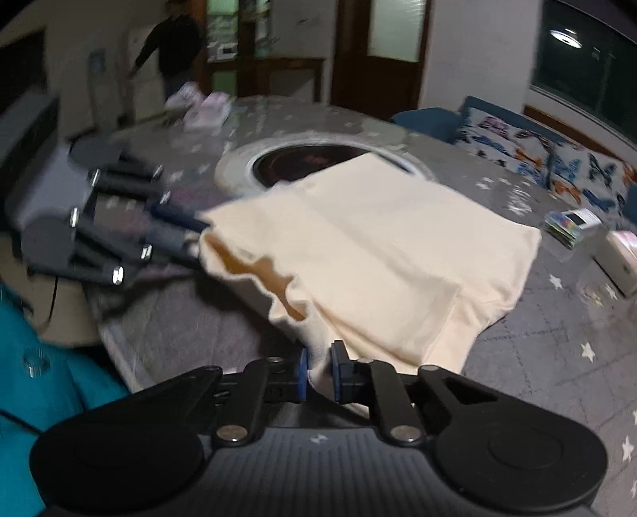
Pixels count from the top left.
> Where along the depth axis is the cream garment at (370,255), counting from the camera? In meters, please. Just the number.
0.24
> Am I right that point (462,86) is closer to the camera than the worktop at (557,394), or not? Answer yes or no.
no
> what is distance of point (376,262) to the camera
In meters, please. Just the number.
0.24
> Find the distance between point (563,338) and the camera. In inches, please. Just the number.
8
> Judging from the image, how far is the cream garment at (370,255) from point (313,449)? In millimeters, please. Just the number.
203
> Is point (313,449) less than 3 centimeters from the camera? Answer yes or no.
no
